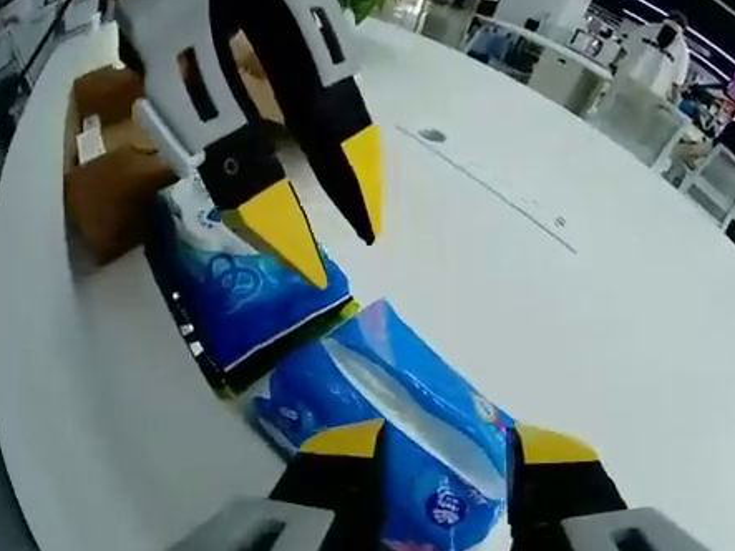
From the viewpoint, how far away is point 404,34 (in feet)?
3.122

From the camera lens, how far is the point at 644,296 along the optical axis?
31.6 centimetres

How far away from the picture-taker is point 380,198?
0.469 ft

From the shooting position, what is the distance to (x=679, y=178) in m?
1.575

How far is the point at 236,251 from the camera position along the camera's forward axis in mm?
191

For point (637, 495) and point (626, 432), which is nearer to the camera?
point (637, 495)

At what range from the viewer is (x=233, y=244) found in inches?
7.51

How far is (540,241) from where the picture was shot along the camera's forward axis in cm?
34.4

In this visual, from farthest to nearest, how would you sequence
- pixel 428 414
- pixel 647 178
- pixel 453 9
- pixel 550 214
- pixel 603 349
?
pixel 453 9
pixel 647 178
pixel 550 214
pixel 603 349
pixel 428 414

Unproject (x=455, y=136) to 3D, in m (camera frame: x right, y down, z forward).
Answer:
(0.122, -0.203, 0.471)

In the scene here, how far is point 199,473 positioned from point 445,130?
19.82 inches

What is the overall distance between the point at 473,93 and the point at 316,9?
2.115 ft

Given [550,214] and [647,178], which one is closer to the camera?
[550,214]

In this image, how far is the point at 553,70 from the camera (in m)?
2.304

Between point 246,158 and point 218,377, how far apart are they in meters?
0.151

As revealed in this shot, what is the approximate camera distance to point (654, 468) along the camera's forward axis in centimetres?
18.1

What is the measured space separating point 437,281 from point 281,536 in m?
0.247

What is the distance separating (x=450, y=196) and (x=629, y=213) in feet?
1.103

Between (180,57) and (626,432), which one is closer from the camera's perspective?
(180,57)

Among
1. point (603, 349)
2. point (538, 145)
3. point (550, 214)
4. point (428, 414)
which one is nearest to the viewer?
point (428, 414)

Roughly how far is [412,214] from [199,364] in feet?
0.765

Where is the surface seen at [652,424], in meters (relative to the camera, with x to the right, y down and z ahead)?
(0.238, 0.137, 0.209)

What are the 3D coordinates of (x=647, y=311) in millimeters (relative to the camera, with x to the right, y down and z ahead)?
(310, 45, 300)
